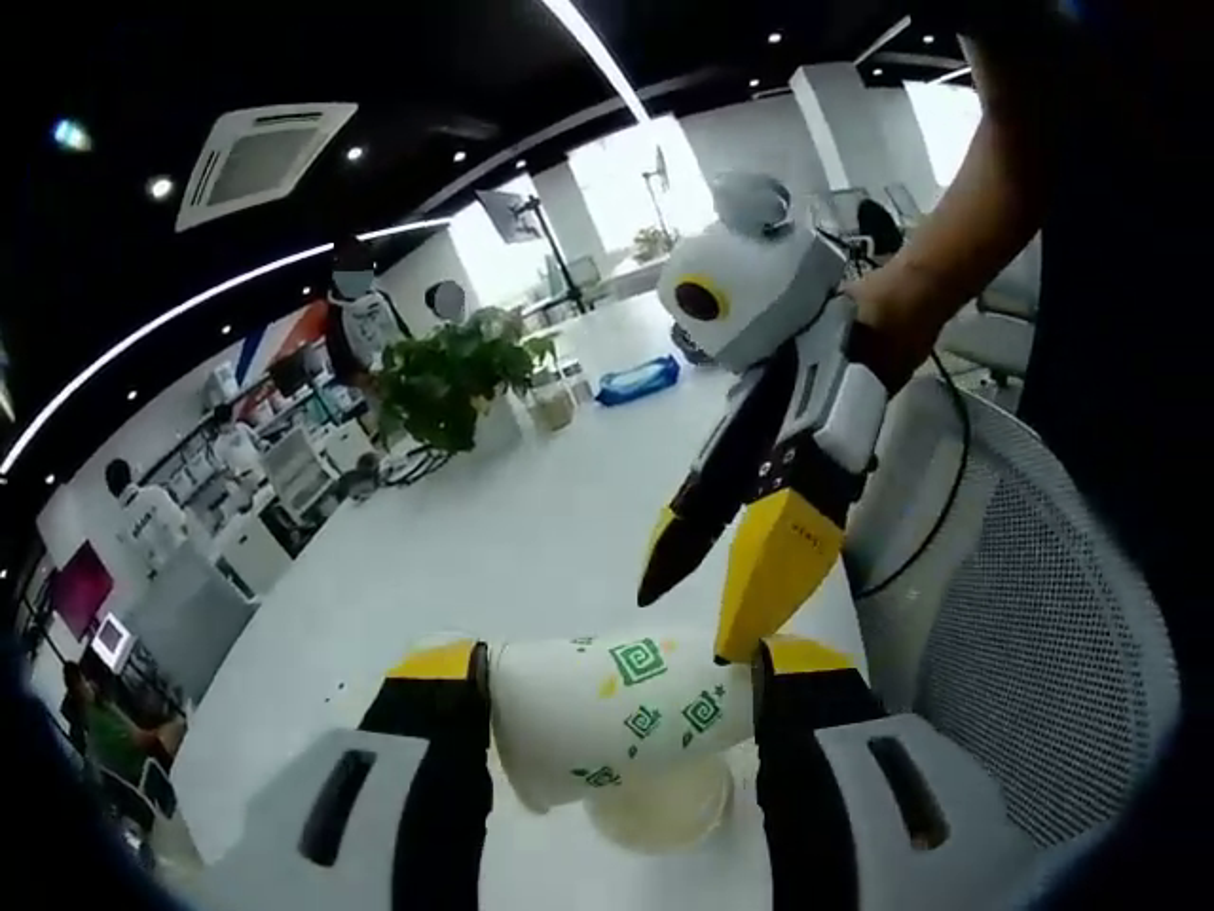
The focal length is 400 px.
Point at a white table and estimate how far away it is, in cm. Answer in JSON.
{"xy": [513, 551], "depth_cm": 51.5}
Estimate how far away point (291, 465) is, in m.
2.158
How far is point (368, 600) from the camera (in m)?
0.532
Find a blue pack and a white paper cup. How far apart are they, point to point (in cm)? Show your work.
Blue pack: at (632, 380), depth ≈ 79.1 cm
White paper cup: at (607, 712), depth ≈ 9.5 cm
Offset in the image plane ≈ 22.0 cm
Depth offset = 79.1 − 9.5 = 69.6 cm
Total distance = √(offset in the image plane² + depth offset²) = √(22.0² + 69.6²) = 73.0 cm
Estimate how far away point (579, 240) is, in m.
5.208
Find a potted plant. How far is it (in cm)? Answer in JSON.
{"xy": [441, 380], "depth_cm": 65.9}
